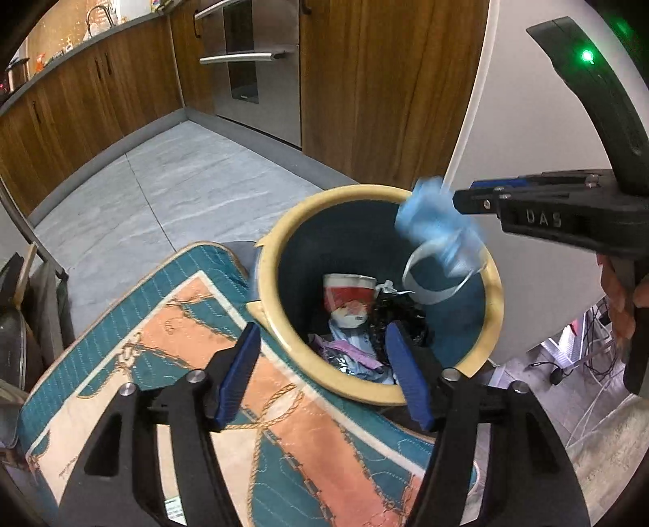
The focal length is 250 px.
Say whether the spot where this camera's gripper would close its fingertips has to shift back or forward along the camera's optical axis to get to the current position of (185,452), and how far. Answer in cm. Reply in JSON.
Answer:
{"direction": "back", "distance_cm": 9.0}

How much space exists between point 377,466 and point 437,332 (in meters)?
0.23

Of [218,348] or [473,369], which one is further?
[218,348]

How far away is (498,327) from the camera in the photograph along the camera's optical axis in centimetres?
19.3

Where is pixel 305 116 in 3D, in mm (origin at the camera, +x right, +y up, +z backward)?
(-43, 387, -566)

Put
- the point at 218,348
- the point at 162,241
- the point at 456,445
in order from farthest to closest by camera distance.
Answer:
the point at 162,241 > the point at 218,348 > the point at 456,445

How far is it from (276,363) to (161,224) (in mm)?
661

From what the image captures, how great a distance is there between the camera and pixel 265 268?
229 mm

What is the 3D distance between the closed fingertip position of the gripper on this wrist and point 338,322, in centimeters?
24.1

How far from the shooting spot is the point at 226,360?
0.271ft

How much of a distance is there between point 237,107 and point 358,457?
100.4cm

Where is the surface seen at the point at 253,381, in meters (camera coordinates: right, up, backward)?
(-0.060, -0.101, -0.195)

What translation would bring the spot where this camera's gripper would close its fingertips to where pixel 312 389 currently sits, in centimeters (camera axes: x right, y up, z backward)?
(-0.7, -6.8, -6.0)

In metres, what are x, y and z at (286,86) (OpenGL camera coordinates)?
(-0.095, 0.476, -0.536)

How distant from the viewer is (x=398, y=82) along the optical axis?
345 millimetres

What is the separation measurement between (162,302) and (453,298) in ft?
1.18

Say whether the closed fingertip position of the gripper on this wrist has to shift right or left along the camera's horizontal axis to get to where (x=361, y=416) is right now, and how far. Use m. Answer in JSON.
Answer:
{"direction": "right", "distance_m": 0.033}

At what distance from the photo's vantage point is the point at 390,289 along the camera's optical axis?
410mm

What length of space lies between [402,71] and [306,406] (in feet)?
1.65

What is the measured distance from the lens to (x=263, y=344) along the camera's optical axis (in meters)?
0.21

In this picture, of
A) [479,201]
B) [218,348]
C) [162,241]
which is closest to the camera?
[479,201]

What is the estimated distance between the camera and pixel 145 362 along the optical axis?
0.20m

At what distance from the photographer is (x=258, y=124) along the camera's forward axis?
0.73 meters

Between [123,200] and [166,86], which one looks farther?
[166,86]

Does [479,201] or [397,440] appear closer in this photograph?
[479,201]

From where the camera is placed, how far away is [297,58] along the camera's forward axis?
44.3 centimetres
